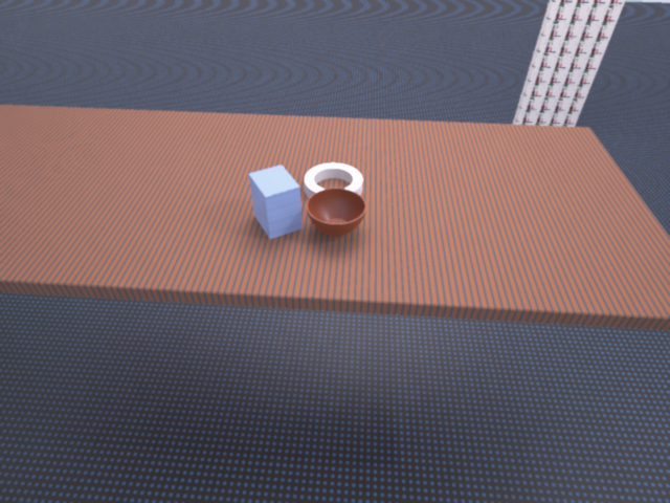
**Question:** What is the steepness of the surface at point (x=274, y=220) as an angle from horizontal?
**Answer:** 90°

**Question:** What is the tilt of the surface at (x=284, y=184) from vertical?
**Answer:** 89°

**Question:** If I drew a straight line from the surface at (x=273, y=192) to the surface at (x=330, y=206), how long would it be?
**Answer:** 0.127 m

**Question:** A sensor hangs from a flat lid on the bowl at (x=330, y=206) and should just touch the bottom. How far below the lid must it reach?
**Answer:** 0.047 m

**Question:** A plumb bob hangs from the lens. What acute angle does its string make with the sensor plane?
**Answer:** 43°

